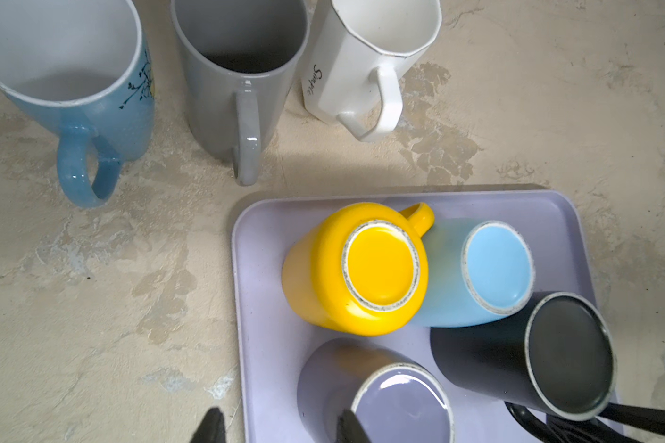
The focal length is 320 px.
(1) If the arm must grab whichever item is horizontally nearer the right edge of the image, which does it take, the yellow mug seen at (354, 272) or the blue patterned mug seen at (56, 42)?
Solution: the yellow mug
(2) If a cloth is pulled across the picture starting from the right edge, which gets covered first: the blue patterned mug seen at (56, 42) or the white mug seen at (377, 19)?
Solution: the white mug
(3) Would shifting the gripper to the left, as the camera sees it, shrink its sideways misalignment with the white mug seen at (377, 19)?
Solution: no
